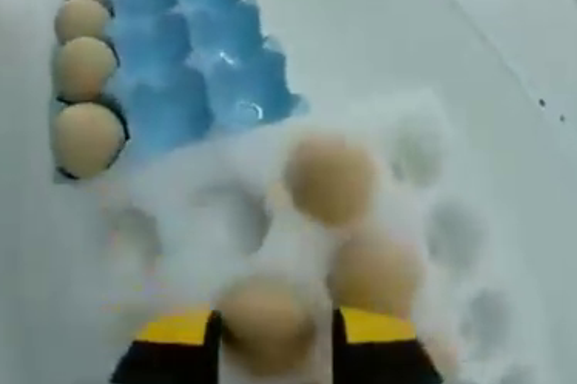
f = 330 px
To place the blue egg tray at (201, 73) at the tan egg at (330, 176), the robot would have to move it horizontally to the right in the image.
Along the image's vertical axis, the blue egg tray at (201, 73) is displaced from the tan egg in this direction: up.
